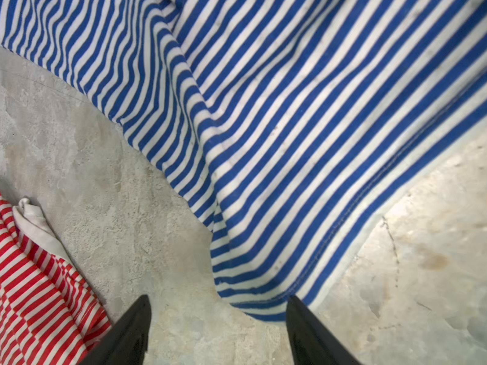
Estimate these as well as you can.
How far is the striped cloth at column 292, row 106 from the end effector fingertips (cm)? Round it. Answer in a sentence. The striped cloth at column 292, row 106 is 11 cm away.
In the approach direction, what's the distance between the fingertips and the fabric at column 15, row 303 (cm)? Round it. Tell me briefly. Around 6 cm to go.
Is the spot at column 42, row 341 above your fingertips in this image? No.
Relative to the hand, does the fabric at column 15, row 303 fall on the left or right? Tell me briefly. The fabric at column 15, row 303? left.
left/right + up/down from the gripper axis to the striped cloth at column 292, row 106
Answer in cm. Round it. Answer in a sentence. Shift 5 cm right and 7 cm up.
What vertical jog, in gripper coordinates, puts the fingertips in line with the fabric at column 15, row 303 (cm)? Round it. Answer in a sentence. It's 8 cm down.
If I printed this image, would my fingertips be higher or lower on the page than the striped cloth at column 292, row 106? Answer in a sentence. The fingertips are lower in the image.
